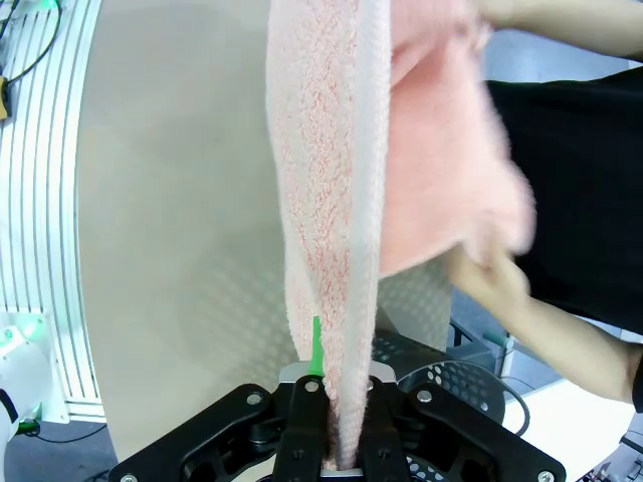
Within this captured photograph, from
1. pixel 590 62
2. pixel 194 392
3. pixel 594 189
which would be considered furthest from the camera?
pixel 590 62

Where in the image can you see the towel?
(332,151)

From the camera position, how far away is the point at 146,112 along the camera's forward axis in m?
0.431

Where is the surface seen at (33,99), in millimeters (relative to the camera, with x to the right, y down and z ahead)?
(-534, -273, 477)

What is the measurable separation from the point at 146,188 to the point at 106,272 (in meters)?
0.130

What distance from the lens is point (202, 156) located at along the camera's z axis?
46.3 cm

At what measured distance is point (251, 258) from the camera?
50.2 centimetres

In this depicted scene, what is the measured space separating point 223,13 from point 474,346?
1.378m

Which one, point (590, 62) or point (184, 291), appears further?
point (590, 62)

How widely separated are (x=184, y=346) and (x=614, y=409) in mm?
1433

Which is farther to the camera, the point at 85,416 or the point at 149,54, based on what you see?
the point at 85,416

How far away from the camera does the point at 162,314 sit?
474 millimetres

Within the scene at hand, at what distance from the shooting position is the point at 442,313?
615 millimetres

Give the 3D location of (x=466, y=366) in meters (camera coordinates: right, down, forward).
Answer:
(0.171, 0.141, 0.396)

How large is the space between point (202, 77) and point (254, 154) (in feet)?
0.438

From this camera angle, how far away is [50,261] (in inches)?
20.88

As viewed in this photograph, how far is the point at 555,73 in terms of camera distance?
1.758 metres

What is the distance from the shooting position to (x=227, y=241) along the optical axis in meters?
0.489
